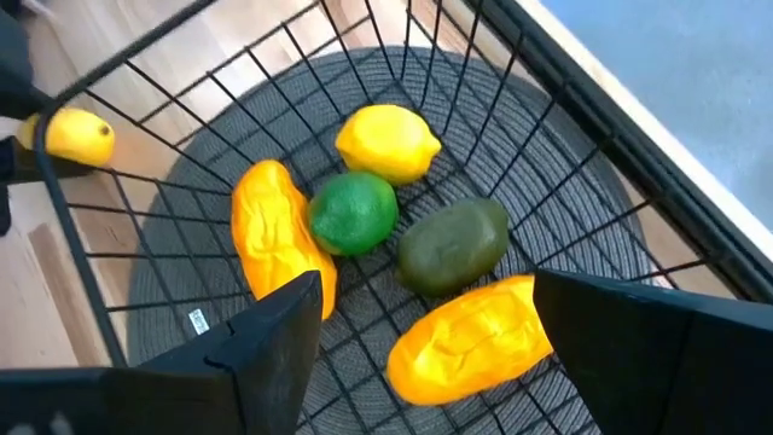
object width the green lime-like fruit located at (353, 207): 5.5 cm.
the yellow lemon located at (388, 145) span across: 6.3 cm.
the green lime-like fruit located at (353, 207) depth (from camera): 24.1 cm.
